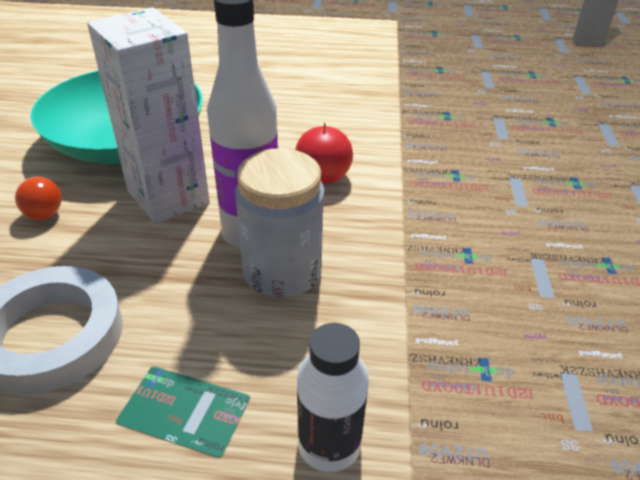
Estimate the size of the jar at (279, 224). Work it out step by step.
Actual size ≈ 12.7 cm
Endpoints: (279, 149), (279, 296)
Apparent size = 296 - 149 = 147 px
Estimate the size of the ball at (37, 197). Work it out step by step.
Actual size ≈ 4.1 cm
Endpoints: (22, 182), (53, 213)
Apparent size = √((53 - 22)² + (213 - 182)²) = 44 px
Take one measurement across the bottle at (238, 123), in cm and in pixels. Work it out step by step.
Actual size ≈ 5.7 cm
Endpoints: (208, 125), (276, 122)
Apparent size = √((276 - 208)² + (125 - 122)²) = 68 px
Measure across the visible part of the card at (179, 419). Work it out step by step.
Actual size ≈ 5.2 cm
Endpoints: (172, 442), (193, 378)
Apparent size = √((193 - 172)² + (442 - 378)²) = 67 px
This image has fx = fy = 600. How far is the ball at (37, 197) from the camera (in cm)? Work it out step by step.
Depth = focal length × actual size / apparent size = 600 × 4.1 / 44 = 55.9 cm
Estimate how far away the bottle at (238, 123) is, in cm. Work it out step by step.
Depth = focal length × actual size / apparent size = 600 × 5.7 / 68 = 50.3 cm
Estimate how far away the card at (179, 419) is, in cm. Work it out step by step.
Depth = focal length × actual size / apparent size = 600 × 5.2 / 67 = 46.6 cm
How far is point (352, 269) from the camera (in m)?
0.562
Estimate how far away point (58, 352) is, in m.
0.455
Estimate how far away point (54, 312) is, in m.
0.516
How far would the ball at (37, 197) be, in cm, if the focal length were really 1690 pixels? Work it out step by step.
Depth = focal length × actual size / apparent size = 1690 × 4.1 / 44 = 157.5 cm
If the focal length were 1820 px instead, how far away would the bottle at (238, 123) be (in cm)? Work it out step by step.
Depth = focal length × actual size / apparent size = 1820 × 5.7 / 68 = 152.6 cm
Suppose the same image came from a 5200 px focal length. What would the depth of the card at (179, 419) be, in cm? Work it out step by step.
Depth = focal length × actual size / apparent size = 5200 × 5.2 / 67 = 403.6 cm
